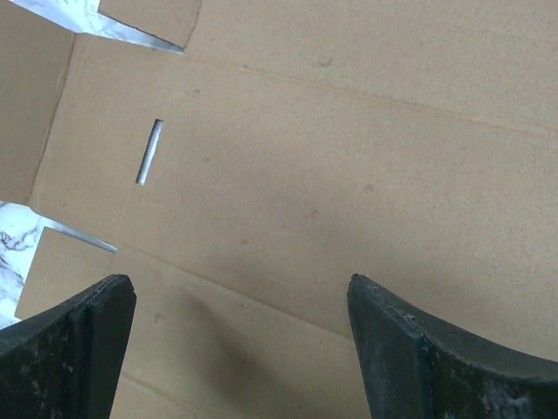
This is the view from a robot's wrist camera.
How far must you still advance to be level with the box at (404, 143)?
It's 4.0 centimetres.
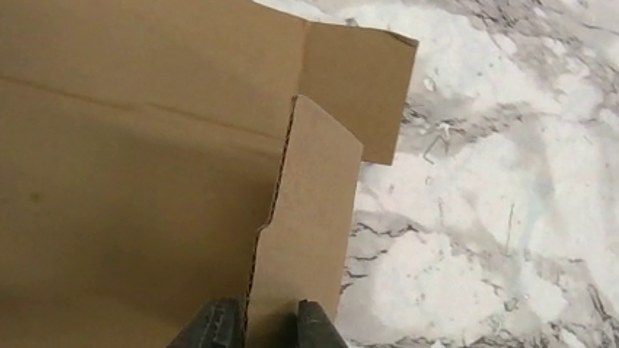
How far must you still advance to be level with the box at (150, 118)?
It's 8.2 centimetres.
